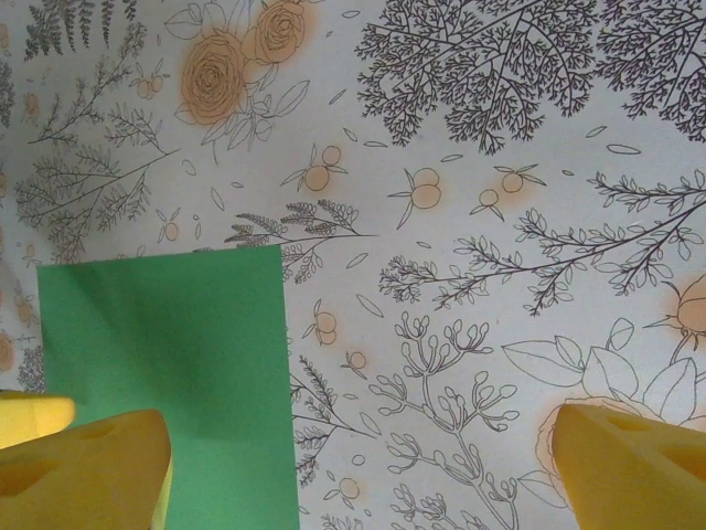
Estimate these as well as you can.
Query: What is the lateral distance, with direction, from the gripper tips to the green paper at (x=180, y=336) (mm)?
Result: left by 90 millimeters
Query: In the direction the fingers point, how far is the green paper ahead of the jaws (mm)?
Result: 115 millimeters
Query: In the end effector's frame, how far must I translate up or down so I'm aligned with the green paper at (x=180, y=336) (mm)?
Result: down by 54 millimeters
